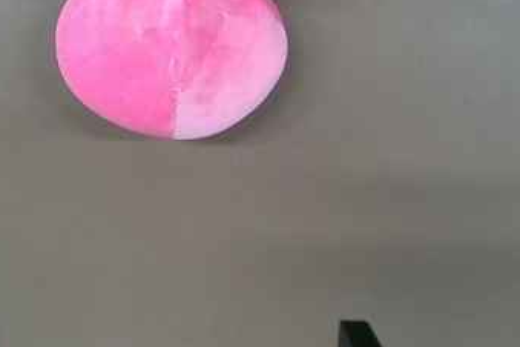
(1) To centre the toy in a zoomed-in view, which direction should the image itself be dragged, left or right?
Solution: right
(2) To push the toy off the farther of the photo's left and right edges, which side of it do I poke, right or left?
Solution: left
